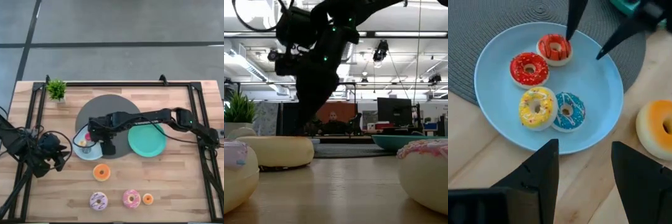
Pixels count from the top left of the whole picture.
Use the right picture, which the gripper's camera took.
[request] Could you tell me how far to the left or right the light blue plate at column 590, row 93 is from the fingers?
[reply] right by 1.8 cm
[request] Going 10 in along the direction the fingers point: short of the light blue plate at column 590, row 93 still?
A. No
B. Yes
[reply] A.
